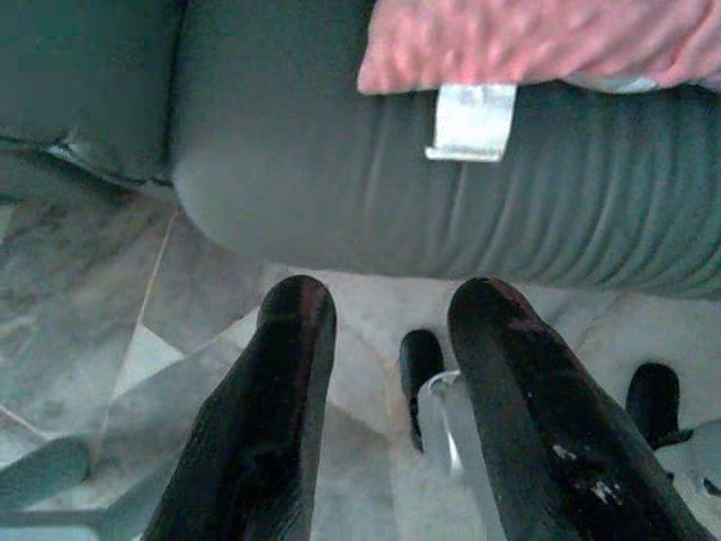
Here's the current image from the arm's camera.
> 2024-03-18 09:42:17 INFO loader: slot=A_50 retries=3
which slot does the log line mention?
slot A_50
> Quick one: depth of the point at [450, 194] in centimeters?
31
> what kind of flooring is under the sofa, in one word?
tile
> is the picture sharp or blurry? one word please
blurry
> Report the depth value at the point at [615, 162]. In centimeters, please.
30
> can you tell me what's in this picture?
two dark gripper fingers reach toward a dark greenish-grey sofa with a pink textured fabric item on it, above a marbled floor.
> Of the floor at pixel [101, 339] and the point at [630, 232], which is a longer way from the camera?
floor at pixel [101, 339]
